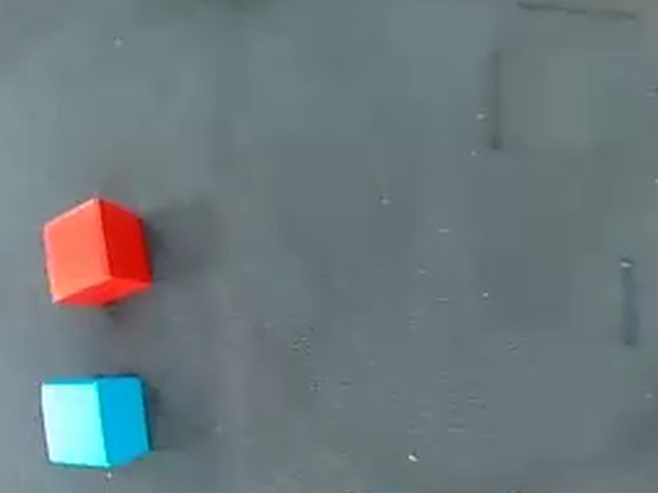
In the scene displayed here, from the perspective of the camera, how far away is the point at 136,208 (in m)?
0.20

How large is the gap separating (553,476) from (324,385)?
0.278 ft

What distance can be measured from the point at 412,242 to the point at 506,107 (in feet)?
0.20

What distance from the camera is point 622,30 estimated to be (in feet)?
0.57

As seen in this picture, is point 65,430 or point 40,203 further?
point 40,203

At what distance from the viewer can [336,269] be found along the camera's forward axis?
0.592 feet

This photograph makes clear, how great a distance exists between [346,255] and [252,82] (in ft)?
0.27

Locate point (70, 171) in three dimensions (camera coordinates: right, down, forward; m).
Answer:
(-0.121, -0.037, 0.218)

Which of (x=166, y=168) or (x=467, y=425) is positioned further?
(x=166, y=168)

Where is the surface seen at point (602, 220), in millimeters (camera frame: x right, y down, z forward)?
(93, -11, 163)

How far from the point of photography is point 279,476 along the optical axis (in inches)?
6.78

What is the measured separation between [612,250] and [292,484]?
0.459 ft

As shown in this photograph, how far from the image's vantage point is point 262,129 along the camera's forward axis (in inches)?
7.78

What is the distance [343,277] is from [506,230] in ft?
0.19

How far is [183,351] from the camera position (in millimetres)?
189

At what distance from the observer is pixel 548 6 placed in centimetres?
18.3

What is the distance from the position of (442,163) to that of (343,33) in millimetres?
70

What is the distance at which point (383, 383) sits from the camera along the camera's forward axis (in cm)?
17.0

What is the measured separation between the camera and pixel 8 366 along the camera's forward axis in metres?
0.21

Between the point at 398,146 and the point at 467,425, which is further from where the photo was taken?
the point at 398,146

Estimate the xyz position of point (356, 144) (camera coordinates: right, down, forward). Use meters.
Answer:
(0.009, -0.037, 0.188)
